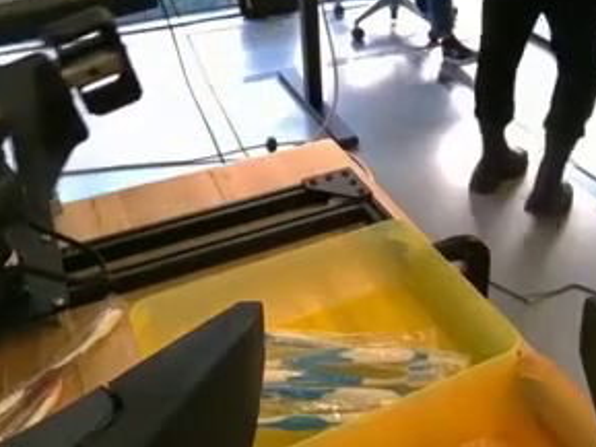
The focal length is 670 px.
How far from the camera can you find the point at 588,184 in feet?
7.411

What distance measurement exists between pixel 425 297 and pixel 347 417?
143 millimetres

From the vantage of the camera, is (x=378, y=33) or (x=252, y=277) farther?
(x=378, y=33)

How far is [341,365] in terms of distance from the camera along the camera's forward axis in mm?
538

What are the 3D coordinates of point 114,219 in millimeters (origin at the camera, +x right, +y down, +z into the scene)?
(-196, -5, 750)

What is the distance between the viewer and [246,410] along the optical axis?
96 mm

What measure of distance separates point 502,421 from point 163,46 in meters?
3.331

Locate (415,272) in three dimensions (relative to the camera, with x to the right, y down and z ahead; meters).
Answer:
(0.109, 0.045, 0.604)

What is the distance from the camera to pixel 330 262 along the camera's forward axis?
60.4 centimetres

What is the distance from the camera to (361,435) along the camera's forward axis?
17.27 inches

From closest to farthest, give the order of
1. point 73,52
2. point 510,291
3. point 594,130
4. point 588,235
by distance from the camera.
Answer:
1. point 73,52
2. point 510,291
3. point 588,235
4. point 594,130

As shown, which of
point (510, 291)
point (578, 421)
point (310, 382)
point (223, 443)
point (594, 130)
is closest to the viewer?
point (223, 443)

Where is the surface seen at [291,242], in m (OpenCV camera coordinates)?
(-0.004, 0.019, 0.699)

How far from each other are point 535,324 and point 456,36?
2041 mm

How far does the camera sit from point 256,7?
3625mm

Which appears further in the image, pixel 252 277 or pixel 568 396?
pixel 252 277

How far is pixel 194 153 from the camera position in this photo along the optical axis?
2.587 metres

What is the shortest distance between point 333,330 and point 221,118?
2310mm

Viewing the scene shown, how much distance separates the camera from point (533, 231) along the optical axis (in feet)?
6.775

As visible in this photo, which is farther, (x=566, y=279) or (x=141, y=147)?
(x=141, y=147)

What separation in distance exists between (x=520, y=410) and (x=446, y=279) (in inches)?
5.02

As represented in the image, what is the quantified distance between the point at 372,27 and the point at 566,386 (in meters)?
3.387

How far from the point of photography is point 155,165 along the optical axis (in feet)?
8.323
